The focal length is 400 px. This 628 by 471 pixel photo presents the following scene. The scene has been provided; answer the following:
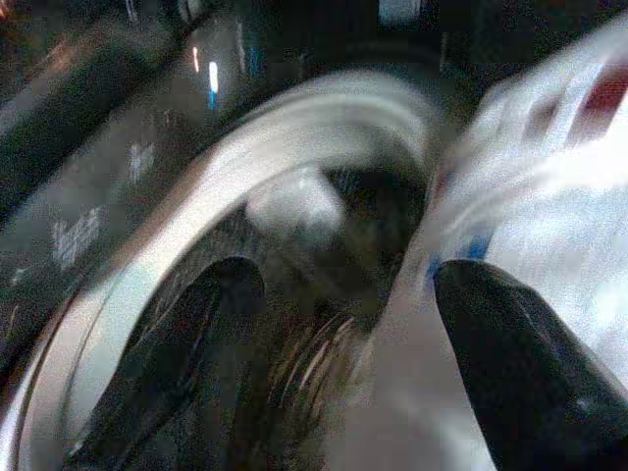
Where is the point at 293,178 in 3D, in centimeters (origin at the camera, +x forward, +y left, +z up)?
(46.1, 2.7, 6.6)

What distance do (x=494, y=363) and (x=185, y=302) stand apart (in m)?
0.06

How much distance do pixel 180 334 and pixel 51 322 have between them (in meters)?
0.38

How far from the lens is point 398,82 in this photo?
1.120 ft

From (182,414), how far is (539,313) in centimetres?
6.2

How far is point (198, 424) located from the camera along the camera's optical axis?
64 millimetres

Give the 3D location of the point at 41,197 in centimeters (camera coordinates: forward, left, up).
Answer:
(28.7, 20.0, 2.7)

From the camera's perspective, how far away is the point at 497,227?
126 millimetres

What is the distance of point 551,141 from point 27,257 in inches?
13.86

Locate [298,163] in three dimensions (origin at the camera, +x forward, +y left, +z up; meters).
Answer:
(0.449, 0.021, 0.081)

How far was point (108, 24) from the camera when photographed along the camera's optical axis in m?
0.27

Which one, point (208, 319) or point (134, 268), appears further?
point (134, 268)

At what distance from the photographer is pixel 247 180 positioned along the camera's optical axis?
1.499 ft

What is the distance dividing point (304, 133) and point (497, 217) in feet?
1.05

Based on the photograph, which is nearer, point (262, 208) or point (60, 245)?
point (60, 245)

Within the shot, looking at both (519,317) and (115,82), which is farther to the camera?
(115,82)

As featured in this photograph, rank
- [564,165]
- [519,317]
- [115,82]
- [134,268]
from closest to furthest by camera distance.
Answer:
[519,317] < [564,165] < [115,82] < [134,268]

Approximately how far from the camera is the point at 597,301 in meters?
0.10

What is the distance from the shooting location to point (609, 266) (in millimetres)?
101

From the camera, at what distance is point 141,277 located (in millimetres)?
430

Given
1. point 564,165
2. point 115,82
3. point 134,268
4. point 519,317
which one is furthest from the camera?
point 134,268

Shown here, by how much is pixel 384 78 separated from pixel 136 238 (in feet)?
0.93

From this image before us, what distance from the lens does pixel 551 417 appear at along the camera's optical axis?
0.06m
